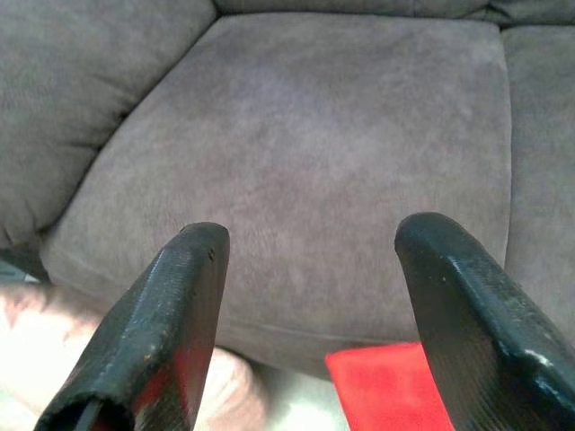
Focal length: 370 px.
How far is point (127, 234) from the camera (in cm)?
39.0
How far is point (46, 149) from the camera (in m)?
0.396
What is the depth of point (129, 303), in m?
0.063
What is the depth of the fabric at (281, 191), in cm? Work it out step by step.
Physical size ≈ 46.0 cm
Opposite edges: (85, 180), (508, 205)
Apparent size = √((508 − 85)² + (205 − 180)²) = 424 px
Distance from the camera = focal length × physical size ÷ apparent size = 370 × 46.0 ÷ 424 = 40.1 cm
